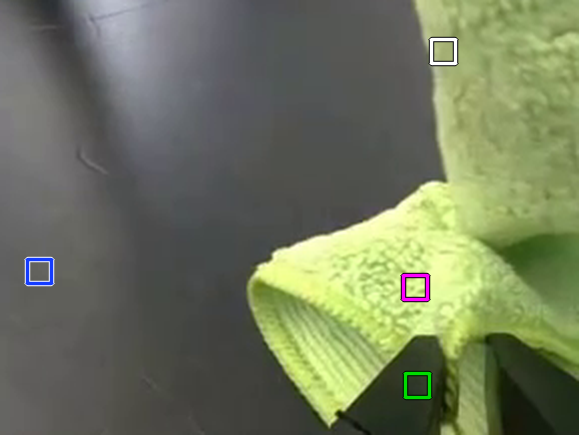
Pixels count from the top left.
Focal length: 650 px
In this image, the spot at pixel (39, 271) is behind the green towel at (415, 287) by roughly eight centimetres.
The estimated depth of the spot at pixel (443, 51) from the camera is nine centimetres.
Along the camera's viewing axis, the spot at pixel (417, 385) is eight centimetres out.
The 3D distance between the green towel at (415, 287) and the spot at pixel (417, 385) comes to three centimetres.
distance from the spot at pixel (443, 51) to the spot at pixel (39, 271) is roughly fourteen centimetres
